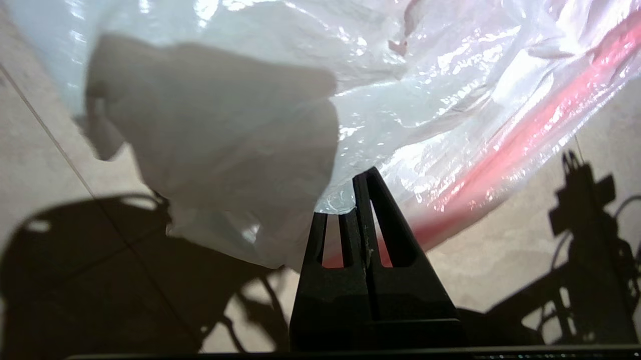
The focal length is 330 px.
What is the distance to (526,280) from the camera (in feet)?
1.659

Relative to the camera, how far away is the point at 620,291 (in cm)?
56.4

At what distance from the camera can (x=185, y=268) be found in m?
0.370

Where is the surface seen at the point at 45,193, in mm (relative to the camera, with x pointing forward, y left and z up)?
(326, 275, -10)

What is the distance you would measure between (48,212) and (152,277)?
121mm

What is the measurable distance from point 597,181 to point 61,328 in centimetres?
76.1

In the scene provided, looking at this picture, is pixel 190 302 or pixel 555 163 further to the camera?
pixel 555 163

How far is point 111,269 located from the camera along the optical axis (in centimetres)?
35.0

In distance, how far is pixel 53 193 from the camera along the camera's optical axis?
327 millimetres

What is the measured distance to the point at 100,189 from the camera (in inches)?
13.31

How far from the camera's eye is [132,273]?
0.356 meters

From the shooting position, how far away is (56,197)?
0.328 m

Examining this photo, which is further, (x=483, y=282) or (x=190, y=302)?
(x=483, y=282)

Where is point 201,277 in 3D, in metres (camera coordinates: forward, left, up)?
(0.376, 0.136, -0.109)

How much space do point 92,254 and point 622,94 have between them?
77.1 cm

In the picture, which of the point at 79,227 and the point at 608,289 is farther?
the point at 608,289

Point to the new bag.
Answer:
[400,100]

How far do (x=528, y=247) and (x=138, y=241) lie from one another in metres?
0.541
